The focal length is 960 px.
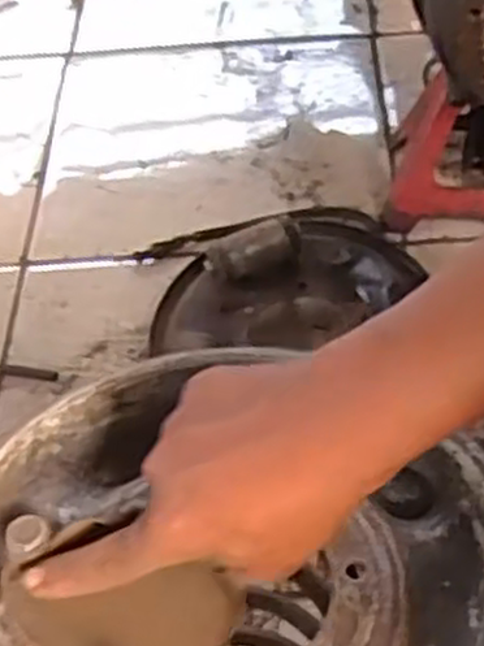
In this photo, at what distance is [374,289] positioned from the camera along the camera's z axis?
0.913 metres

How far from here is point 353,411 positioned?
347mm

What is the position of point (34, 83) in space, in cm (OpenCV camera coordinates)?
(-26.4, -30.2, 125.4)

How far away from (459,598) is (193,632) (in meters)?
0.121

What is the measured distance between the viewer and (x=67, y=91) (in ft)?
4.049

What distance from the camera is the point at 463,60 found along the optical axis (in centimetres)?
74.1

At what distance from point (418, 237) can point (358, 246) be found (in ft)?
0.397

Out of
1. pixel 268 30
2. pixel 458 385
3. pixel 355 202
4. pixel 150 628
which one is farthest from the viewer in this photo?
pixel 268 30

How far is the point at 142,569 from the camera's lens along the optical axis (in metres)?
0.400

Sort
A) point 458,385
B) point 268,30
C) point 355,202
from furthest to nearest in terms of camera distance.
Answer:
1. point 268,30
2. point 355,202
3. point 458,385

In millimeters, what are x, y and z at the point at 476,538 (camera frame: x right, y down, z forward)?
(108, 99, 430)

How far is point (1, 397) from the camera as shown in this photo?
909mm

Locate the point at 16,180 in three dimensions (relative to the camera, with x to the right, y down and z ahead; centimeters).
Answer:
(-25.7, -16.1, 111.5)

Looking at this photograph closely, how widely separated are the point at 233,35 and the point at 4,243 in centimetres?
48.7

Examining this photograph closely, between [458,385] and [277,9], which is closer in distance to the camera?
[458,385]

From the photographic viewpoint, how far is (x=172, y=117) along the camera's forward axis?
1163mm

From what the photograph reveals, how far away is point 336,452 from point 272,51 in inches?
40.05

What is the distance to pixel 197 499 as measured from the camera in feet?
1.210

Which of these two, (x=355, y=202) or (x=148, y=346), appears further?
(x=355, y=202)

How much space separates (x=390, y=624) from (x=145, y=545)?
0.371ft

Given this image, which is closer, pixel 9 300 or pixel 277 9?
pixel 9 300

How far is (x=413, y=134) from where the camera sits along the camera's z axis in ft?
3.477

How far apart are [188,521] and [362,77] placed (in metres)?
0.955
